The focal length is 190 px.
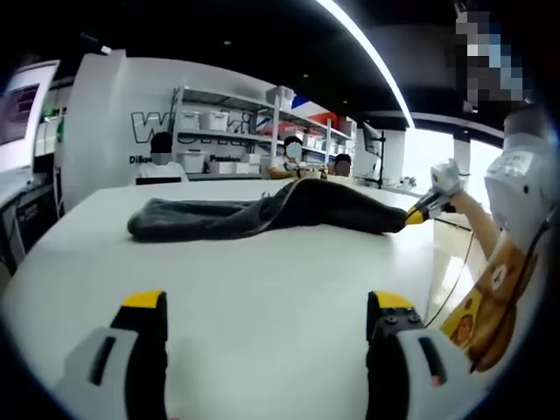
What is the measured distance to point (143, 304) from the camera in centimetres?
7.4

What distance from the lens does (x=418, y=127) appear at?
439.9cm

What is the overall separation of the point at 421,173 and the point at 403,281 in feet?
20.892

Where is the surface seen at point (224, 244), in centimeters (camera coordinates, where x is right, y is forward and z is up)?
(-8.5, 30.3, -5.8)

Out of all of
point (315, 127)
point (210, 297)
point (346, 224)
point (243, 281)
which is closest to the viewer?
point (210, 297)

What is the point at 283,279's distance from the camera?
8.71 inches

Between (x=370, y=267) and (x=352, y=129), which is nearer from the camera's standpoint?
(x=370, y=267)

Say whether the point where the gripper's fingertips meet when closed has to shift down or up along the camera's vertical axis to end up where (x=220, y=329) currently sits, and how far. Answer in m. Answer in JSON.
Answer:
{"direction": "down", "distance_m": 0.054}

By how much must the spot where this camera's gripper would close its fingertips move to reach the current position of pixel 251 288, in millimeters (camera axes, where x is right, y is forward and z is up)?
(-24, 74, -39)

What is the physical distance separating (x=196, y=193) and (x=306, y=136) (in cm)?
343.3

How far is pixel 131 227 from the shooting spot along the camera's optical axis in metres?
0.256

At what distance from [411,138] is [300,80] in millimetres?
4310

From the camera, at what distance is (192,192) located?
709mm

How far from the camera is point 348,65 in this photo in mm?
2594

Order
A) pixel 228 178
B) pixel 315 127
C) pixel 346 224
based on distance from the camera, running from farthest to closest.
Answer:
1. pixel 315 127
2. pixel 228 178
3. pixel 346 224

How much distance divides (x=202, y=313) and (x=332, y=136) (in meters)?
5.169

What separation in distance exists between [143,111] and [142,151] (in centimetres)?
57.8

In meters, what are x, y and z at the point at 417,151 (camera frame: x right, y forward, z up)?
(4.746, 4.512, 1.930)

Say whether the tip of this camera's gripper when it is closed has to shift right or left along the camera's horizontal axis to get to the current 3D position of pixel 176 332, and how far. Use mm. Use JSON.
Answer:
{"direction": "left", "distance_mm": 81}

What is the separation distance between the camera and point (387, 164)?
17.425ft

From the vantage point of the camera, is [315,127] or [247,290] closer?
[247,290]

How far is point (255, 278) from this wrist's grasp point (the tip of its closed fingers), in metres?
0.102

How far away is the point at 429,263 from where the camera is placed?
0.249m

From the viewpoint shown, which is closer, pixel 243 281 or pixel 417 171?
pixel 243 281

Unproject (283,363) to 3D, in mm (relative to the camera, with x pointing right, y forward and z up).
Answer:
(7, 103, -116)

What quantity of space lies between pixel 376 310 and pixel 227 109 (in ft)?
10.608

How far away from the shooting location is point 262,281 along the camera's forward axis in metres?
0.214
